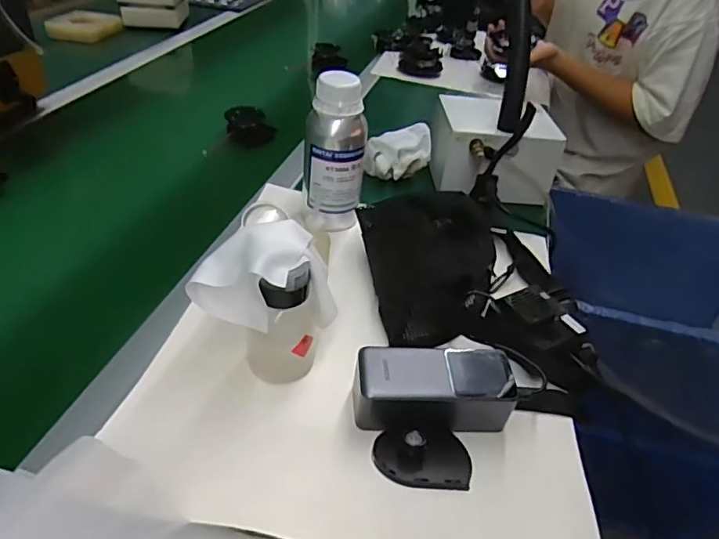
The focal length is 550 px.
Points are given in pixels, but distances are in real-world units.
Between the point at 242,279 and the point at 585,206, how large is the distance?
934mm

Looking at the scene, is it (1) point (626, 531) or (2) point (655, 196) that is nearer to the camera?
(1) point (626, 531)

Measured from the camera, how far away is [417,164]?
79.5 cm

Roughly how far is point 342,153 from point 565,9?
31.13 inches

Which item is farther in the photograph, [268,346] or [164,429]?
[268,346]

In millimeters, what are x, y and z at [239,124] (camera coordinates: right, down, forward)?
(-191, -231, 870)

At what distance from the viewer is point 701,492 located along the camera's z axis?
100.2 centimetres

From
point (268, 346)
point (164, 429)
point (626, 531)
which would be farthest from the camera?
point (626, 531)

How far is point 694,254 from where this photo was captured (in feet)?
3.750

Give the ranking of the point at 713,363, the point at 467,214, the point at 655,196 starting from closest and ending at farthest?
1. the point at 467,214
2. the point at 713,363
3. the point at 655,196

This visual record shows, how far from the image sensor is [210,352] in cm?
50.2

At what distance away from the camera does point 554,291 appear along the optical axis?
0.589m

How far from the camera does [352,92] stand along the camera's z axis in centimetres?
61.2

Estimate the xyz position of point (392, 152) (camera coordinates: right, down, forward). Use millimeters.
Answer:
(48, -167, 783)

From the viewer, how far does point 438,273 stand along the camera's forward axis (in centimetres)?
54.8

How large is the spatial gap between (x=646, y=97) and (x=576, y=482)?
851mm

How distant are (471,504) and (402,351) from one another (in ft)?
0.425

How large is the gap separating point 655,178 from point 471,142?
208.7 centimetres

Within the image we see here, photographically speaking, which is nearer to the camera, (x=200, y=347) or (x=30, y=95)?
(x=200, y=347)

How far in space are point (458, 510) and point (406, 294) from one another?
21.4 centimetres

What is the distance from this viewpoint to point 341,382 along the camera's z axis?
19.46 inches

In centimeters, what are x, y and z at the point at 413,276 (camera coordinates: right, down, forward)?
(5.5, 0.7, 55.3)

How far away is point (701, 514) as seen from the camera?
1.013 metres
